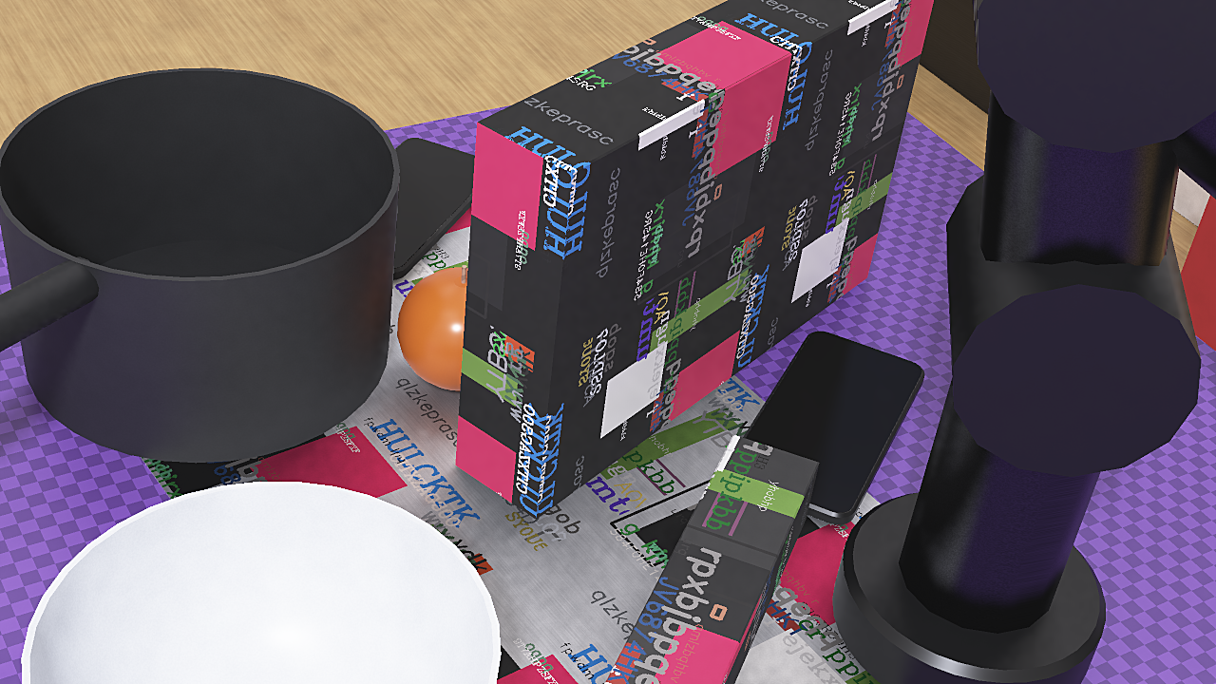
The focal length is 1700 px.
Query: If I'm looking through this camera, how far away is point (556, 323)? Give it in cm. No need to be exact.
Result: 77
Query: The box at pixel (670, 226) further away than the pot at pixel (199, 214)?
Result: No.
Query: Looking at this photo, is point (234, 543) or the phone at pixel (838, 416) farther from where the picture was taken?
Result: phone at pixel (838, 416)
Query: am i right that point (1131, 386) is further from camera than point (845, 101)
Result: No.
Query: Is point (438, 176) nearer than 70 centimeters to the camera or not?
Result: No.
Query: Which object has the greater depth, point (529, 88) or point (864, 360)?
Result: point (529, 88)
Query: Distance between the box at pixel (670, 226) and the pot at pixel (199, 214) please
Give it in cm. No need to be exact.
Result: 32
